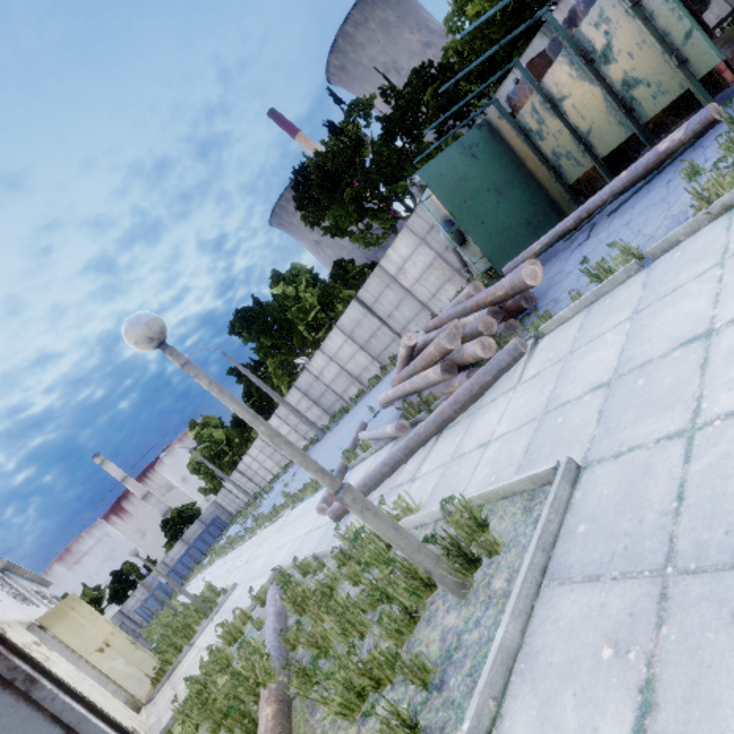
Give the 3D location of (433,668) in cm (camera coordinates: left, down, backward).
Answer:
(-50, 218, -379)

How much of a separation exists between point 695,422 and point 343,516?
26.4ft

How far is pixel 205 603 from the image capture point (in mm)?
18294

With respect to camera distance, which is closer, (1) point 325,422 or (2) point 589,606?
(2) point 589,606

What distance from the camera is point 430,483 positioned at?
7042 millimetres

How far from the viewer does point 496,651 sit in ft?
10.2

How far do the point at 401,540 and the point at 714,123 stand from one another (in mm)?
7239

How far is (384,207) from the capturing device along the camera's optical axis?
23823 mm

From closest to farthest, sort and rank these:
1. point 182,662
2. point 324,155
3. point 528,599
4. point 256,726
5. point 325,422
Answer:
1. point 528,599
2. point 256,726
3. point 182,662
4. point 324,155
5. point 325,422

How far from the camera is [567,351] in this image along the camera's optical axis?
5952 mm

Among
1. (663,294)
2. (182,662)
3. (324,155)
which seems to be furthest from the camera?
(324,155)

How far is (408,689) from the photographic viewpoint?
3988 millimetres

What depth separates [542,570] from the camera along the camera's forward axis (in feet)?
11.3

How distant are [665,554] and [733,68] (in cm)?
800

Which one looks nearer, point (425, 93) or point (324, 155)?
point (425, 93)

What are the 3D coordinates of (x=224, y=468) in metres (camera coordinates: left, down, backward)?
(15.59, 11.05, -58.73)

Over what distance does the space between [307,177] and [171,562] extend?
56.2m

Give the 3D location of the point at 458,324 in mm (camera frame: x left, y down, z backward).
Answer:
(-1756, -830, -9359)

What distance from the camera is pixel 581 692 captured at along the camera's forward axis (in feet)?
8.36

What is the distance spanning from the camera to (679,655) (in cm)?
221

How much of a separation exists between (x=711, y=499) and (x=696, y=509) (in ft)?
0.30

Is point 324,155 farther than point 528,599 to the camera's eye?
Yes

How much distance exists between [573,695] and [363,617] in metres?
3.25
